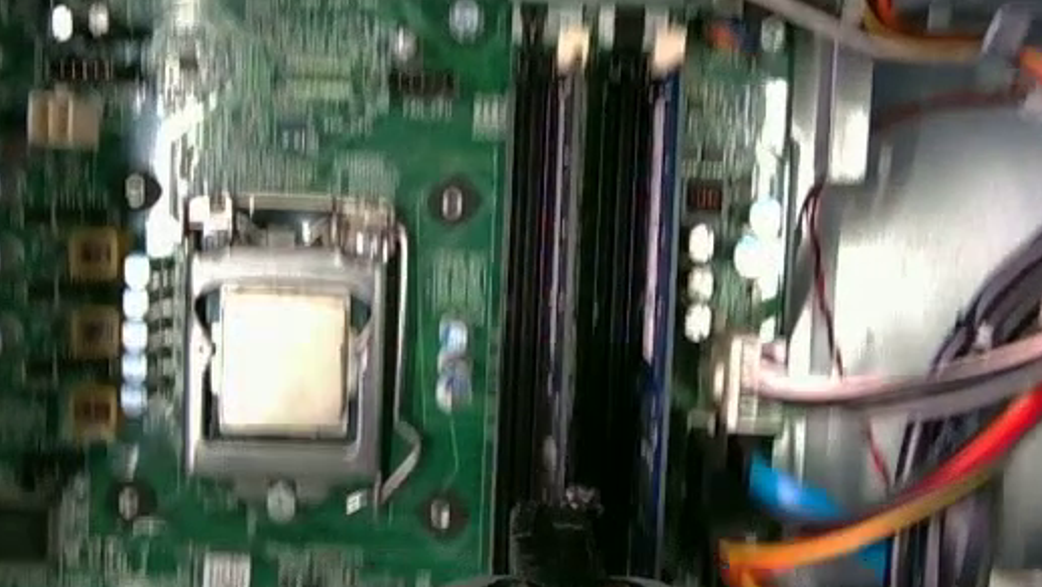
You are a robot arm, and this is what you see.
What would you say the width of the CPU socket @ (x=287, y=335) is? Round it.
5 centimeters
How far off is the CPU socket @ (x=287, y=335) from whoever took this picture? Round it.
The CPU socket @ (x=287, y=335) sits about 19 centimeters away.
